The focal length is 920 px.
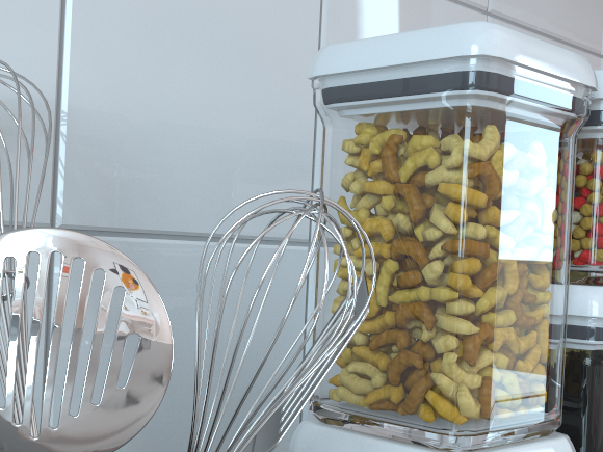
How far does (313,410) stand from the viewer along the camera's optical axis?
15.6 inches

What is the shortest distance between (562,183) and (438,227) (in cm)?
7

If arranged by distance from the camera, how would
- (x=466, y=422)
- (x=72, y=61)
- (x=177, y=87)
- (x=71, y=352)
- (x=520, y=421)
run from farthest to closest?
1. (x=177, y=87)
2. (x=72, y=61)
3. (x=520, y=421)
4. (x=466, y=422)
5. (x=71, y=352)

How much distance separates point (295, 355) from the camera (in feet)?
0.76

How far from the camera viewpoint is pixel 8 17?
0.43m

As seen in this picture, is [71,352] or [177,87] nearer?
[71,352]

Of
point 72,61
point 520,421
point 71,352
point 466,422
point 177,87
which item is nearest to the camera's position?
point 71,352

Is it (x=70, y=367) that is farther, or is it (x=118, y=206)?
(x=118, y=206)

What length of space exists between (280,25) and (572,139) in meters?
0.23

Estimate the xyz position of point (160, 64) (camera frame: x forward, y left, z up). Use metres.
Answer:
(0.50, 0.08, 0.09)

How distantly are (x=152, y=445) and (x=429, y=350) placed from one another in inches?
8.2

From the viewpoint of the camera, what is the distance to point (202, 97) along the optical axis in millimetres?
522

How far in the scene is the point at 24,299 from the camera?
334 millimetres

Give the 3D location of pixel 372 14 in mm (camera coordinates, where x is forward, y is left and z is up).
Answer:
(627, -47, 142)

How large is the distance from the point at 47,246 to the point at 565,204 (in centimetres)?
25

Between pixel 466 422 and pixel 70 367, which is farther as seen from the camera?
pixel 466 422

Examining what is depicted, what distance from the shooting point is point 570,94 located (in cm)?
39

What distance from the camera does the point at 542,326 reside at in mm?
383

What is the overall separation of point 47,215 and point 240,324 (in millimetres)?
145

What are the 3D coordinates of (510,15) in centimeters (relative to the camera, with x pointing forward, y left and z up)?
(75, -17, 17)

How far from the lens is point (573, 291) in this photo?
16.8 inches

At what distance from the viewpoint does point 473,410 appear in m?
0.35

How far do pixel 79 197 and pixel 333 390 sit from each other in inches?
6.7
